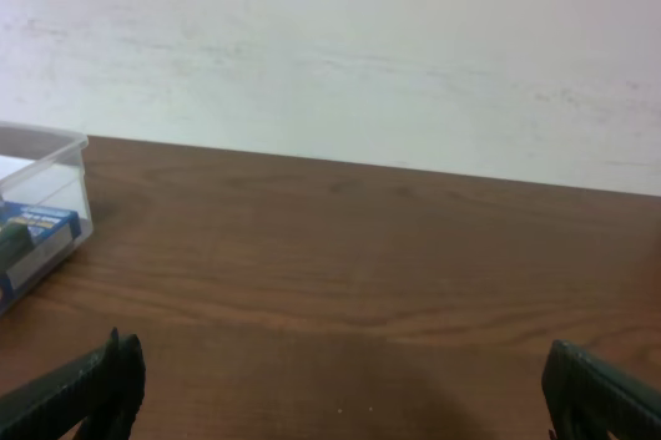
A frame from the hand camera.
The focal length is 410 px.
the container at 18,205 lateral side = Left
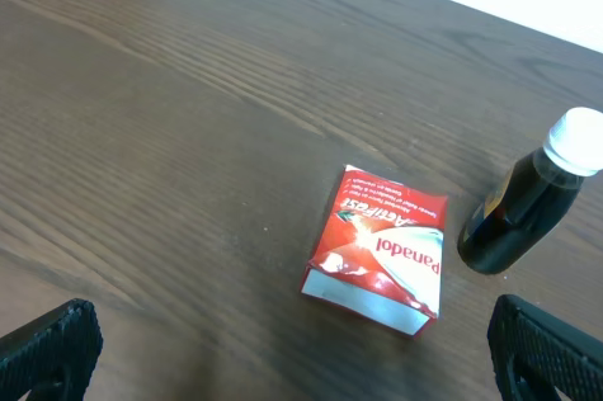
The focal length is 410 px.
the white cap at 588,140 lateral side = Right
